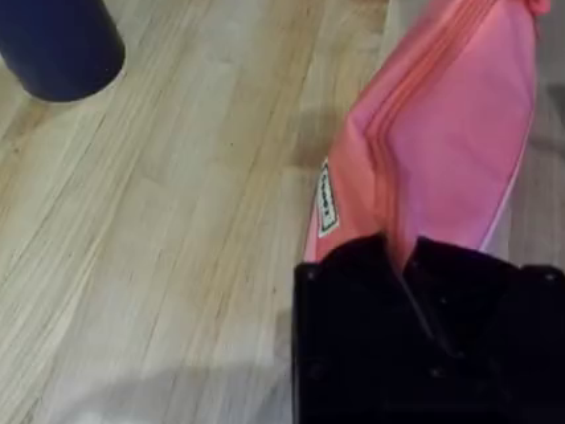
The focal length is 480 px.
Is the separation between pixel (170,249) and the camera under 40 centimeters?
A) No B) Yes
B
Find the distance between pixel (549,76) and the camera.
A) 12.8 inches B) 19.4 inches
A
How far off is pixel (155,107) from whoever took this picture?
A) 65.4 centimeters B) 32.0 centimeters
B
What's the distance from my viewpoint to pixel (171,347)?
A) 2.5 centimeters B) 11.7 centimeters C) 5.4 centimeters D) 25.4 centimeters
D
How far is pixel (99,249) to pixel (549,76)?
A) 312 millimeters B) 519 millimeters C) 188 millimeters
A
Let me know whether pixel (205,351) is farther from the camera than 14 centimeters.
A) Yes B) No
A
